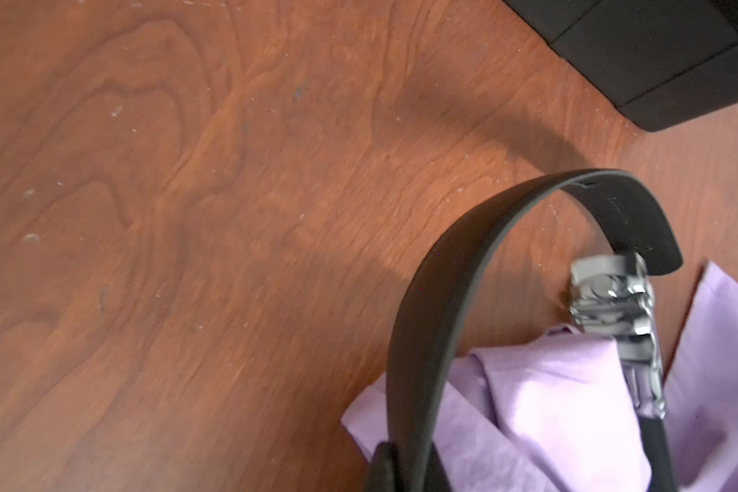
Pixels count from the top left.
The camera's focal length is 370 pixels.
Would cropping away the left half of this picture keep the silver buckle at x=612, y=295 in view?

Yes

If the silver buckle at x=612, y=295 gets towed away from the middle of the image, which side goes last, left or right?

Left

